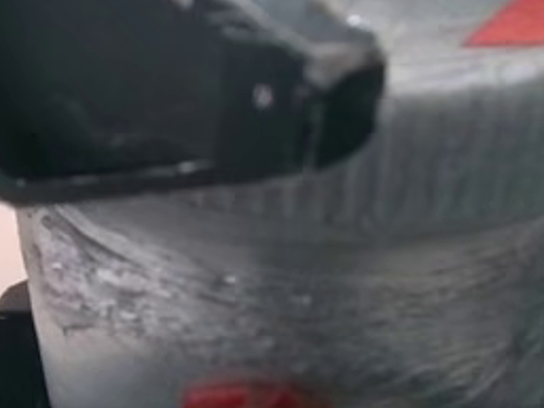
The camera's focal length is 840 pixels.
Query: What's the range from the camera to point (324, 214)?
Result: Point (324, 214) appears at a camera distance of 5.4 centimetres.
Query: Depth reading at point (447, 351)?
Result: From the lens, point (447, 351) is about 5.8 centimetres away.
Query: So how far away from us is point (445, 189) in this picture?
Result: Seen from the camera, point (445, 189) lies at a depth of 5.6 centimetres.
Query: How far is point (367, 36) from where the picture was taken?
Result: The range from the camera to point (367, 36) is 5.2 centimetres.
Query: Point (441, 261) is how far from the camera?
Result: From the viewpoint of this photo, point (441, 261) is 5.7 centimetres away.
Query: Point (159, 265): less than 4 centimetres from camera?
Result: no
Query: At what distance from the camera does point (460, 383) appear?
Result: Seen from the camera, point (460, 383) lies at a depth of 5.9 centimetres.
